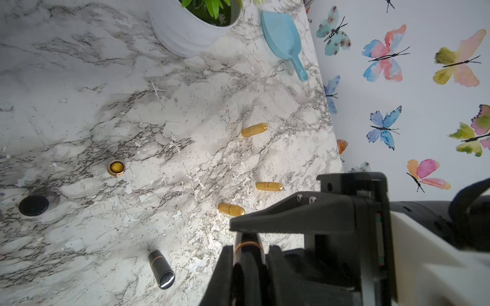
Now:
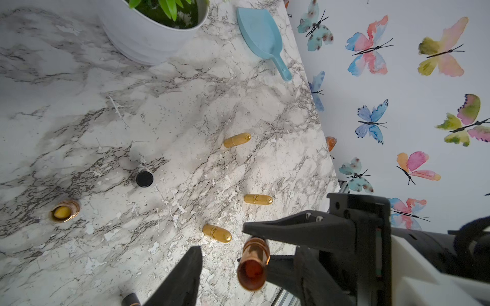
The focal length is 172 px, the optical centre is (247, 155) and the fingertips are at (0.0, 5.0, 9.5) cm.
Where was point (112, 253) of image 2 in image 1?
[144, 213]
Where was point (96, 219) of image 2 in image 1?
[134, 182]
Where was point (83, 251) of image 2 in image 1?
[122, 206]
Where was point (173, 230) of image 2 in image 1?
[193, 203]
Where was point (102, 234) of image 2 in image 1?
[138, 196]
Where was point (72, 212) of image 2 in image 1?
[123, 168]
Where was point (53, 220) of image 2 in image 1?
[110, 172]
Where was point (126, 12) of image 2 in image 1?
[177, 9]
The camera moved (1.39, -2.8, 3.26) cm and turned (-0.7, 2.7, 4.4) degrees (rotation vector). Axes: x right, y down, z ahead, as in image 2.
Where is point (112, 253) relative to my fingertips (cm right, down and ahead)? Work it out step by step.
Match in image 1: (144, 213)
Lens distortion: small
With the camera's turn undone = (144, 213) rotated by (0.7, -2.7, -4.4) degrees = (138, 221)
Shift in y = 221 - 253 = -32 px
Pixels from centre = 221 - 155 = 66 px
Depth = (focal length · move down - pixels from centre · move ahead) / shift = (172 · (-2.8) - 66 · 3.26) / (-32) = (-481.6 - 215.16) / (-32) = -696.76 / (-32) = 21.8 cm
Right of the camera ≈ -17.1 cm
Down from the camera ≈ 11.7 cm
Offset = (right, down, depth) - fingertips = (-17.1, 11.7, 21.8) - (0.0, 5.0, 9.5) = (-17.1, 6.7, 12.3) cm
Between the fingers? no
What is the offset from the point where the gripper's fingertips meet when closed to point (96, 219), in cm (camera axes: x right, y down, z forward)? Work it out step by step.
Match in image 1: (134, 182)
Lens distortion: small
With the camera's turn undone = (134, 182) rotated by (0.7, -2.7, -4.4) degrees = (125, 190)
Shift in x = 125 - 96 = 29 px
Pixels from centre = 125 - 247 = -122 px
Depth = (focal length · move right - pixels from centre · move ahead) / shift = (172 · 1.39 - (-122) · 3.26) / 29 = (239.08 - (-397.72)) / 29 = 636.8 / 29 = 22.0 cm
Right of the camera ≈ -19.3 cm
Down from the camera ≈ 7.7 cm
Offset = (right, down, depth) - fingertips = (-19.3, 7.7, 22.0) - (0.0, 5.0, 9.5) = (-19.3, 2.7, 12.5) cm
Between the fingers? no
